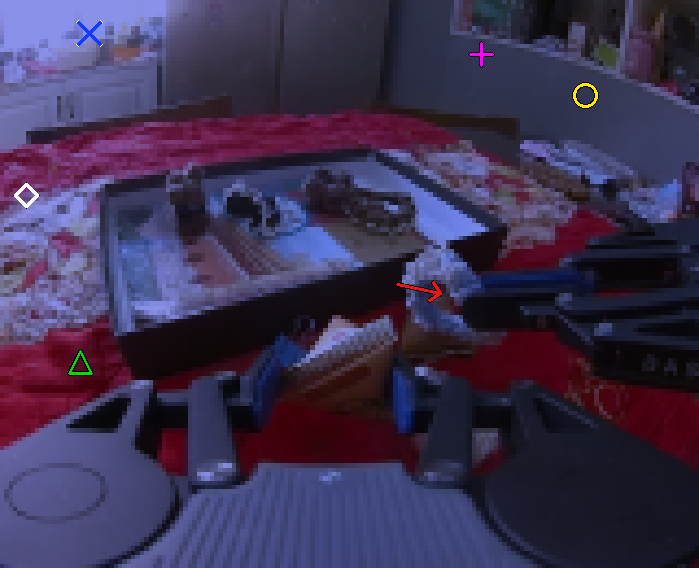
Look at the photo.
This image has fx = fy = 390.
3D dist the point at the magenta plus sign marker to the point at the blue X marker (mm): 1860
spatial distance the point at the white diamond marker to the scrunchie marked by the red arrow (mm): 476
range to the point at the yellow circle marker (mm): 852
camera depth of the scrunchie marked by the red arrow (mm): 194
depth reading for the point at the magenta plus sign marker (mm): 1138
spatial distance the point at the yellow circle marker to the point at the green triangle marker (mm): 1194
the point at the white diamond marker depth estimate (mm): 348
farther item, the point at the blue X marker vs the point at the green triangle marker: point at the blue X marker
